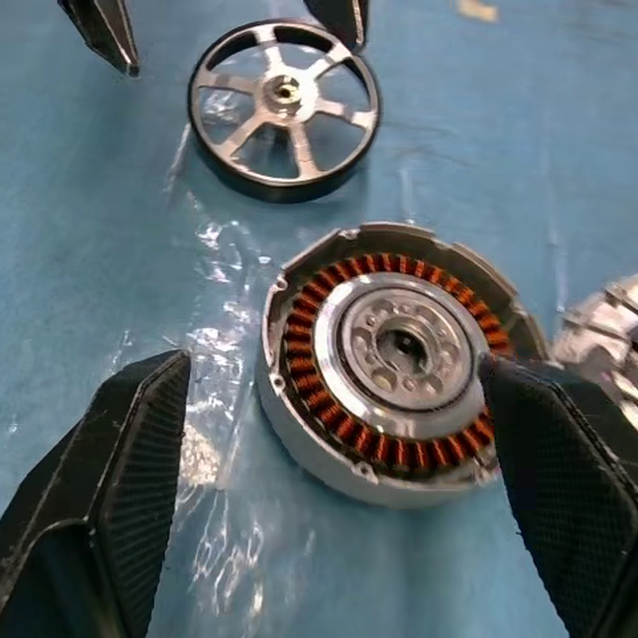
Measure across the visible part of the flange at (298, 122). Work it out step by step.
Actual span ~ 7.8 cm
Edges: (203, 54), (357, 164)
Apparent span = sqrt((357 - 203)**2 + (164 - 54)**2) = 189 px
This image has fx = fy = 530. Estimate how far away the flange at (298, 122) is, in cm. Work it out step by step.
Distance = focal length * actual span / apparent span = 530 * 7.8 / 189 = 21.9 cm
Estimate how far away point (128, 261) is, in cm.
19.9
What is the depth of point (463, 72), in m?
0.295
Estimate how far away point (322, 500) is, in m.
0.164
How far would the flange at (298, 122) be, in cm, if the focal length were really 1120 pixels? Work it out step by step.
Distance = focal length * actual span / apparent span = 1120 * 7.8 / 189 = 46.2 cm
